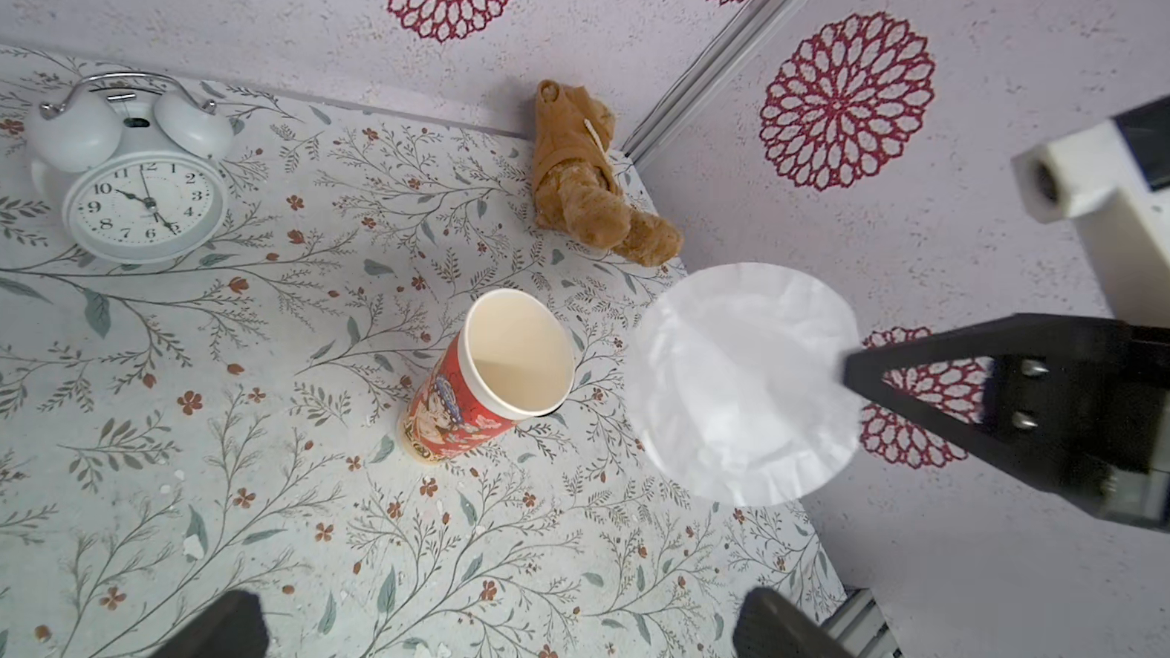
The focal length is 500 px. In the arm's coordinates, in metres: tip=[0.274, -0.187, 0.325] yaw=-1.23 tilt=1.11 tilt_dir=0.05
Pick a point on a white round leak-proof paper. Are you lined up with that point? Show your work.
White round leak-proof paper: pixel (742, 408)
Spot straight below the gripper: (271, 652)
Offset right in the image ≈ 0.152 m
Offset up in the image ≈ 0.089 m
Image right, in the arm's axes = (cos(yaw), sin(yaw)) = (cos(-1.23), sin(-1.23)) = (0.334, -0.942)
Image up, in the arm's axes = (-sin(yaw), cos(yaw)) = (0.942, 0.334)
Move = offset right × image right + offset up × image up = 0.152 × (0.334, -0.942) + 0.089 × (0.942, 0.334) = (0.135, -0.113) m
Goal = tip + move = (0.274, -0.187) + (0.135, -0.113) = (0.409, -0.300) m
Length of the move = √(0.135² + (-0.113)²) = 0.176 m
Lined up (within 0.02 m)? 0.176 ≥ 0.02, so no
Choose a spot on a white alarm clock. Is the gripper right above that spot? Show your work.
White alarm clock: pixel (123, 148)
Spot straight below the gripper: (271, 652)
Offset right in the image ≈ -0.161 m
Offset up in the image ≈ 0.251 m
Image right, in the arm's axes = (cos(yaw), sin(yaw)) = (cos(-1.23), sin(-1.23)) = (0.334, -0.942)
Image up, in the arm's axes = (-sin(yaw), cos(yaw)) = (0.942, 0.334)
Move = offset right × image right + offset up × image up = -0.161 × (0.334, -0.942) + 0.251 × (0.942, 0.334) = (0.183, 0.235) m
Goal = tip + move = (0.274, -0.187) + (0.183, 0.235) = (0.457, 0.048) m
Length of the move = √(0.183² + 0.235²) = 0.298 m
Lined up (within 0.02 m)? 0.298 ≥ 0.02, so no
